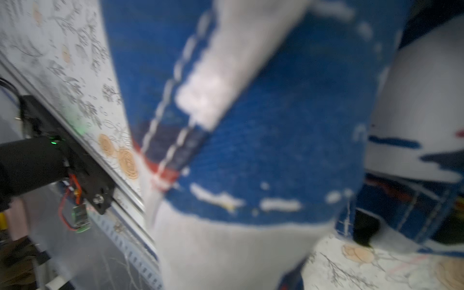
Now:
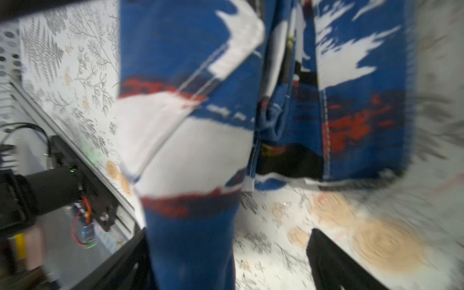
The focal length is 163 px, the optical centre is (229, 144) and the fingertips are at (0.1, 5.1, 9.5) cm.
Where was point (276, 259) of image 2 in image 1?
[318, 270]
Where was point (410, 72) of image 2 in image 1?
out of view
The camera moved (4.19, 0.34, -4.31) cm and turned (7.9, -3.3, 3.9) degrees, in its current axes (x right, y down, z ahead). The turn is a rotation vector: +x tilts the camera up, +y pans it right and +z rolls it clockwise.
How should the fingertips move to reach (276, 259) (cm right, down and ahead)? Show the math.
In image 1: (318, 270)
Lens distortion: small
Without the rotation = (318, 270) rotated by (-7.9, 3.3, -3.9) degrees = (354, 308)
Parallax in x = 354 - 276 = 78 px
Pixels from centre = 354 - 229 = 125 px
Depth = (focal length * move right - pixels from centre * move ahead) / parallax = (163 * 4.19 - 125 * (-4.31)) / 78 = (682.97 - (-538.75)) / 78 = 1221.72 / 78 = 15.7 cm
Right of the camera ~ 4.4 cm
Down from the camera ~ 10.4 cm
Offset = (right, down, depth) - fingertips = (4.4, 10.4, 15.7) - (0.1, 5.1, 9.5) = (4.3, 5.3, 6.2) cm
Between the fingers? no
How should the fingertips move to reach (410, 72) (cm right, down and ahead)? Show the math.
In image 1: out of view, so can't triangulate
Depth ~ 9.4 cm
Right of the camera ~ 10.5 cm
Down from the camera ~ -3.9 cm
Offset = (right, down, depth) - fingertips = (10.5, -3.9, 9.4) - (0.1, 5.1, 9.5) = (10.4, -9.0, -0.1) cm
Between the fingers? no
